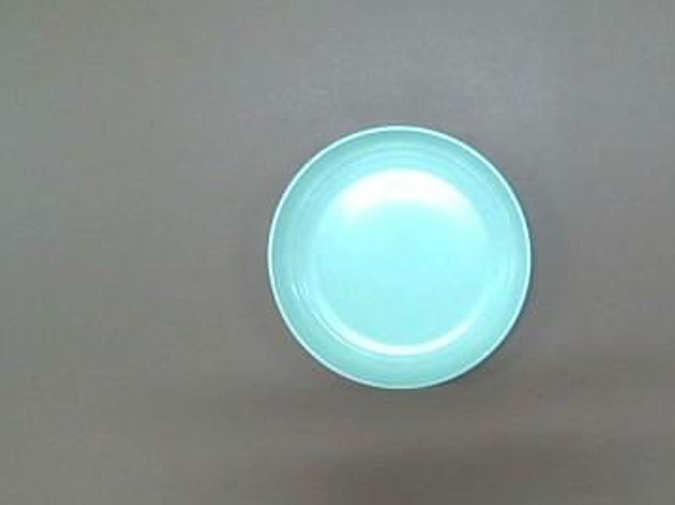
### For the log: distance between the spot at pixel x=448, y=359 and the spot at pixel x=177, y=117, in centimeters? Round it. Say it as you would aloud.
twenty-eight centimetres

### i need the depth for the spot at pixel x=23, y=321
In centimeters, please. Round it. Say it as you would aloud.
sixty-two centimetres

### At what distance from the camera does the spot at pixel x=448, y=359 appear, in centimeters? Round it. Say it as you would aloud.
fifty-five centimetres

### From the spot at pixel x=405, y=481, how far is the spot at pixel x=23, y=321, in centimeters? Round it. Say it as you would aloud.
thirty-four centimetres

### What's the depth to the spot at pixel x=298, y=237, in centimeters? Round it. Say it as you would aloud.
fifty-seven centimetres

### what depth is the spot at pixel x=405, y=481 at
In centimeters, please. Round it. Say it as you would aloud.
fifty-eight centimetres

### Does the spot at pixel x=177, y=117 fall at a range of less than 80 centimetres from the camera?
yes

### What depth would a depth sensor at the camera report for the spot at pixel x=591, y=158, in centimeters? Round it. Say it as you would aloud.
fifty-five centimetres

